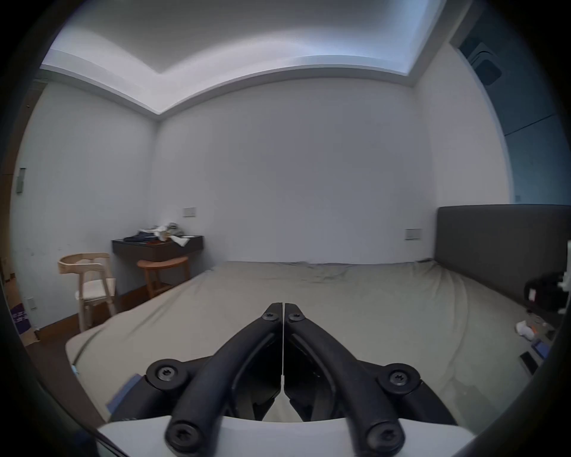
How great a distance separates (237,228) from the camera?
5.041 ft

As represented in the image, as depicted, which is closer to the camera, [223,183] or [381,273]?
[381,273]

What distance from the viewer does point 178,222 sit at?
65.72 inches

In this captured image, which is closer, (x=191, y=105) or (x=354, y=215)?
(x=354, y=215)

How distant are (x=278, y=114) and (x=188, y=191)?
4.004ft

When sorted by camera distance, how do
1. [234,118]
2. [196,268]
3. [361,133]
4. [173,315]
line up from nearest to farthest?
[173,315] < [361,133] < [234,118] < [196,268]

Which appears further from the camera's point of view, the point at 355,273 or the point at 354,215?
the point at 354,215

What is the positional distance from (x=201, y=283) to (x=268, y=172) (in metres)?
1.063

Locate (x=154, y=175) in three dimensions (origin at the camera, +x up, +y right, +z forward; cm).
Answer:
(70.6, -172.6, 172.7)

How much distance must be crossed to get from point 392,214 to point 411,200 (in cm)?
23.4

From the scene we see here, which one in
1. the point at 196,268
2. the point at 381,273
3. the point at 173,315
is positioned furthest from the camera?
the point at 196,268

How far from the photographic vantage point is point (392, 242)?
128.3cm

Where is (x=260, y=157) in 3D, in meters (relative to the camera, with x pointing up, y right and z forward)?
(0.656, -0.232, 1.451)

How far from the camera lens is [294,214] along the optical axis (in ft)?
4.689

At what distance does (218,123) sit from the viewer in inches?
59.54

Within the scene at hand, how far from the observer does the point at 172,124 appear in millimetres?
1647

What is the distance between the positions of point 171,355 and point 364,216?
1497mm

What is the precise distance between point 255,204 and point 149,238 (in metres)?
1.067

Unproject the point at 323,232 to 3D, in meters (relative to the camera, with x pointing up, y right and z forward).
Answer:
(-0.025, 0.312, 1.395)

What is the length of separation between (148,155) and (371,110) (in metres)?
2.729

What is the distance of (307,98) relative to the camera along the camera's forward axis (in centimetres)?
132.4

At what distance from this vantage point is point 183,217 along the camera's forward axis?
1653 millimetres

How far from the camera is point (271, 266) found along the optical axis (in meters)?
1.470
